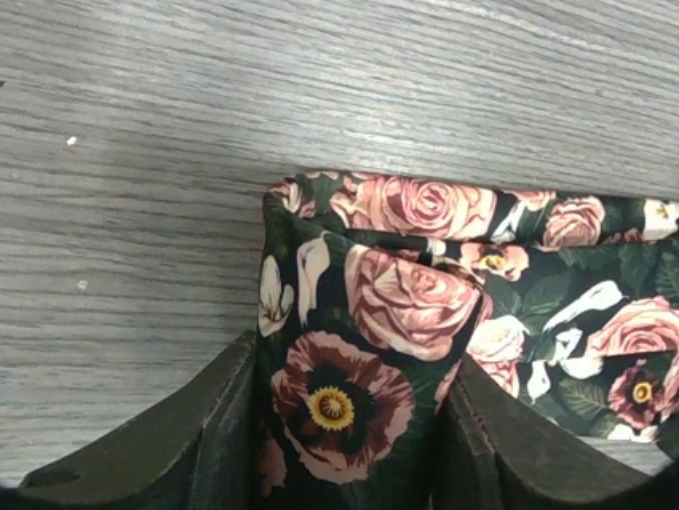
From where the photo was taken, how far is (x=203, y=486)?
3.28 inches

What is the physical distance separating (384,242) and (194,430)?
0.265ft

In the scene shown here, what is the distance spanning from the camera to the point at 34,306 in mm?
145

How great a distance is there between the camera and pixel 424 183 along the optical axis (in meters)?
0.17

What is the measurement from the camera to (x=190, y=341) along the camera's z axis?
0.16 m

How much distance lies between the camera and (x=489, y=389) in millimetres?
110

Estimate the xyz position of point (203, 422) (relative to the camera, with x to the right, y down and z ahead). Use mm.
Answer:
(-19, 23, 95)

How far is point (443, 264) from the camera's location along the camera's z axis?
0.545 ft

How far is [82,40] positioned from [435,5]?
0.08 metres

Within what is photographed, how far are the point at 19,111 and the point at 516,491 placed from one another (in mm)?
116

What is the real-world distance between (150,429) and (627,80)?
0.16m

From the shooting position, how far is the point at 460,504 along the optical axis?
9.2cm

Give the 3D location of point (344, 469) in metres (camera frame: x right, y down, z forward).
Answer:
(0.001, 0.034, 0.108)

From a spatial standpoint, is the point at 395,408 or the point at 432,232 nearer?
the point at 395,408

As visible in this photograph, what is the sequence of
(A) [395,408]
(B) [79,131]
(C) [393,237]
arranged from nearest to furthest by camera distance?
1. (A) [395,408]
2. (B) [79,131]
3. (C) [393,237]

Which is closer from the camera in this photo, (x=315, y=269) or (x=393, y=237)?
(x=315, y=269)

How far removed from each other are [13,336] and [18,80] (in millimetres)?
52

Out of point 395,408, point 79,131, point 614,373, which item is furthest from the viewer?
point 614,373

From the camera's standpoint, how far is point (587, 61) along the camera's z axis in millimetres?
180

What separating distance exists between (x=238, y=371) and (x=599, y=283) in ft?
0.37

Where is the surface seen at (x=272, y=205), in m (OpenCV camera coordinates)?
(-0.012, -0.009, 0.130)

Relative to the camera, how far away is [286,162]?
157 millimetres

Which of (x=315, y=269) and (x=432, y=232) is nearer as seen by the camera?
(x=315, y=269)
